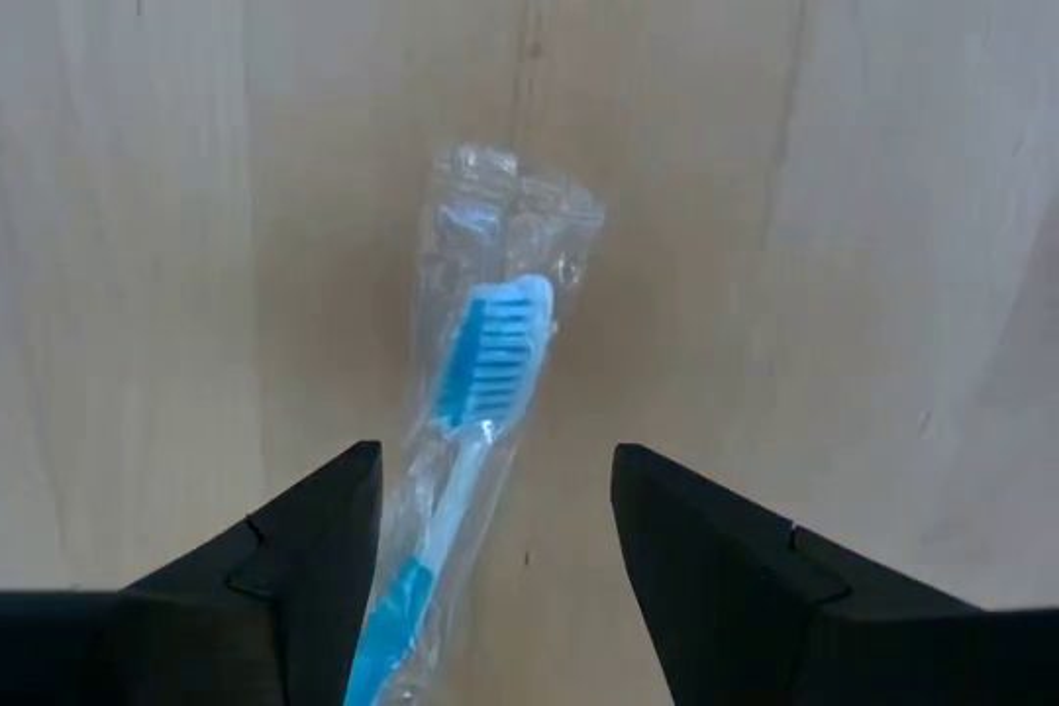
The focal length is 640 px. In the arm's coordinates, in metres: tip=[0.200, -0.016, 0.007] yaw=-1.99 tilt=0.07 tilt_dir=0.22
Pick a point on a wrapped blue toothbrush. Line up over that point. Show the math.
Wrapped blue toothbrush: pixel (461, 489)
Spot straight below the gripper: (492, 434)
Error right in the picture ~ -0.005 m
Error up in the picture ~ -0.013 m
Picture right, in the arm's axes = (cos(yaw), sin(yaw)) = (cos(-1.99), sin(-1.99)) = (-0.407, -0.913)
Picture up, in the arm's axes = (-sin(yaw), cos(yaw)) = (0.913, -0.407)
Move = error right * picture right + error up * picture up = -0.005 * (-0.407, -0.913) + (-0.013) * (0.913, -0.407) = (-0.010, 0.010) m
New position = tip + move = (0.200, -0.016) + (-0.010, 0.010) = (0.190, -0.006) m
Length of the move = sqrt((-0.010)**2 + 0.010**2) = 0.014 m
Lined up before moving (within 0.02 m)? 0.014 < 0.02, so yes
